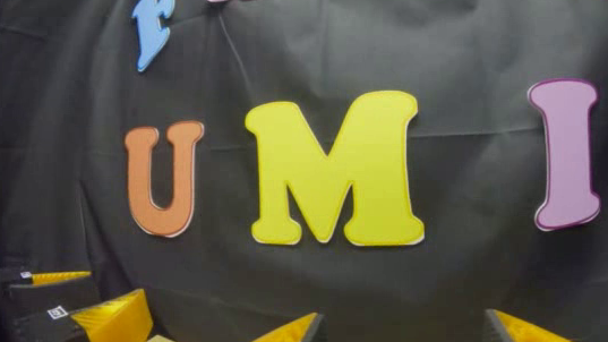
Input: camera to the surface at column 273, row 108 distance pls
Measure in centimetres. Answer in a sentence.
Output: I'd say 77.7 centimetres.
Input: camera to the surface at column 390, row 251 distance pls
Measure in centimetres. Answer in a sentence.
Output: I'd say 69.3 centimetres.
Input: camera to the surface at column 171, row 118 distance pls
Measure in centimetres. Answer in a sentence.
Output: I'd say 89.5 centimetres.
Input: camera to the surface at column 214, row 194 distance pls
Measure in centimetres. Answer in a sentence.
Output: I'd say 84.7 centimetres.
Input: camera to the surface at column 576, row 324 distance pls
Measure in centimetres. Answer in a sentence.
Output: I'd say 57.2 centimetres.
Input: camera to the surface at column 562, row 295 distance pls
Measure in centimetres. Answer in a sentence.
Output: I'd say 58.5 centimetres.
Input: Say whether the surface at column 474, row 105 is located less than 30 centimetres from the camera that shot this. Return a boolean.
Output: false
